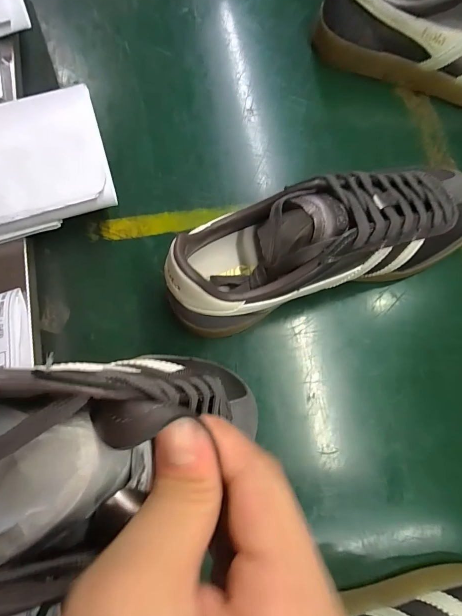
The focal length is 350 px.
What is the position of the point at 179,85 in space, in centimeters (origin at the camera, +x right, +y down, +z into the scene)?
(-5.4, -23.0, 35.5)

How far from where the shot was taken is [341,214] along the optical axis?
21.8cm

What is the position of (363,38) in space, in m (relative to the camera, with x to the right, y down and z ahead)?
(0.127, -0.259, 0.334)

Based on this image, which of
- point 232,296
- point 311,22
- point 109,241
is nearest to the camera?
point 232,296

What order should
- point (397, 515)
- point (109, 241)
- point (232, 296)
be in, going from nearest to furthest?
point (232, 296), point (397, 515), point (109, 241)

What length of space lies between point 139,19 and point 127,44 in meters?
0.033

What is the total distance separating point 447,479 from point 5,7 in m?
0.555

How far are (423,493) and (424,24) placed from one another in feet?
1.287

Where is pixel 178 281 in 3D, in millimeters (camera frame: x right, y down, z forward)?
(-32, -16, 208)

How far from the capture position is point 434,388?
0.290 m

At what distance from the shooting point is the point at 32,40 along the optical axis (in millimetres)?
326

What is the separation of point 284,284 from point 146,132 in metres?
0.220

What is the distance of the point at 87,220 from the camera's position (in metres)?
0.309

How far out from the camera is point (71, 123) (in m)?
0.283

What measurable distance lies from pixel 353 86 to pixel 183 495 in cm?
41.8

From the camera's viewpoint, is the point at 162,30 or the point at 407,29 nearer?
the point at 407,29

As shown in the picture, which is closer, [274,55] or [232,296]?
[232,296]

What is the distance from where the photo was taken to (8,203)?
253 millimetres

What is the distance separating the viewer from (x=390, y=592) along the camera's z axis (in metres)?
0.244

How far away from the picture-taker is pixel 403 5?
30.1 centimetres

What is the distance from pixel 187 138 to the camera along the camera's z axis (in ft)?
1.109

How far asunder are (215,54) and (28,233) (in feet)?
0.895

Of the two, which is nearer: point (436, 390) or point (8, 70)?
point (436, 390)
